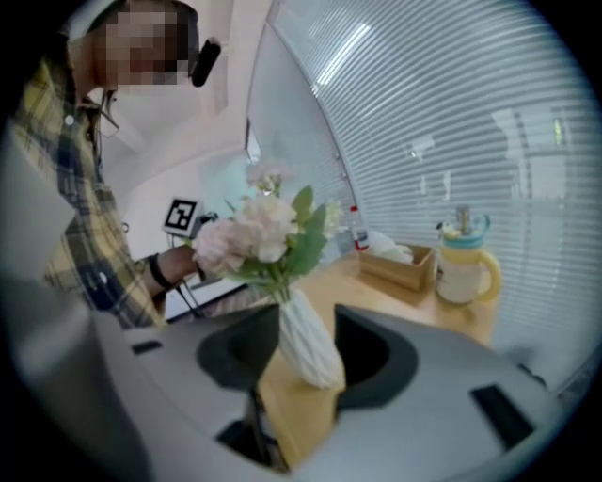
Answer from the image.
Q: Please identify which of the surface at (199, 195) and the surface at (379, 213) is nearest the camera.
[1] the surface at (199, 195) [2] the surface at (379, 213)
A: 2
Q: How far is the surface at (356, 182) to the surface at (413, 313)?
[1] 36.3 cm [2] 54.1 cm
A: 2
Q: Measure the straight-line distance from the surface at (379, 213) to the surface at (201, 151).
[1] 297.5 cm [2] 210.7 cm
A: 1
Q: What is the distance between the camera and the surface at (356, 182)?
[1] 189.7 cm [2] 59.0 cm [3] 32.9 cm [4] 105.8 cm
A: 2
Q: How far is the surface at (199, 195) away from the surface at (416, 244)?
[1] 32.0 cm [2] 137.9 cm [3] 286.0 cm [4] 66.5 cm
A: 3
